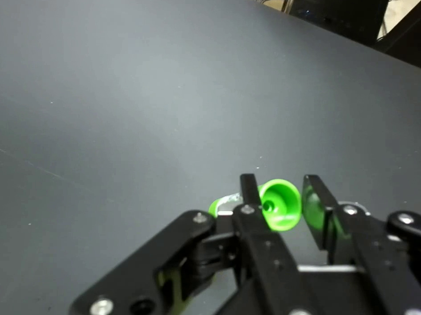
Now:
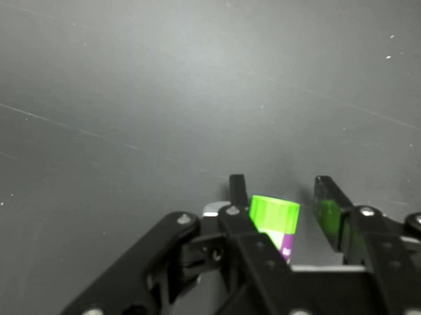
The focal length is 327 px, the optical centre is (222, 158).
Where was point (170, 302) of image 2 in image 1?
on the gripper
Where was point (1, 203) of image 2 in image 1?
[28, 224]
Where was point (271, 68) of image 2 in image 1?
[194, 166]
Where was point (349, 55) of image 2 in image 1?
[237, 164]
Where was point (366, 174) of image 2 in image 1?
hidden
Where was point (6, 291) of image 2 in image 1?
[21, 276]
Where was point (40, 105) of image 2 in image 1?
[62, 171]
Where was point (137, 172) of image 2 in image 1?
[110, 214]
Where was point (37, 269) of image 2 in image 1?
[42, 265]
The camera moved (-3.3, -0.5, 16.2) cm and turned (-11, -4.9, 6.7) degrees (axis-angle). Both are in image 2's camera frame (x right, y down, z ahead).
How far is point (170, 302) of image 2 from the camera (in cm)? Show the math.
In image 1: it moves with the camera, so can't triangulate
Depth by eye ≈ 10.9 cm
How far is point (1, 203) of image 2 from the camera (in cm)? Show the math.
In image 1: (28, 224)
Lens distortion: small
Corrected for the turn = (28, 224) rotated by (11, 4.9, -6.7) degrees = (73, 178)
Disparity in x = 73 - 1 = 72 px
Pixels from centre = 73 - 222 = -149 px
Depth = (focal length × move right - pixels from centre × move ahead) / disparity = (327 × (-3.3) - (-149) × 16.2) / 72 = (-1079.1 - (-2413.8)) / 72 = 1334.7 / 72 = 18.5 cm
